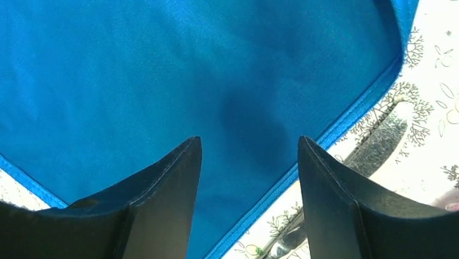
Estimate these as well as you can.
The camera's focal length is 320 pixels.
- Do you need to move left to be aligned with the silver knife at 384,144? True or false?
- False.
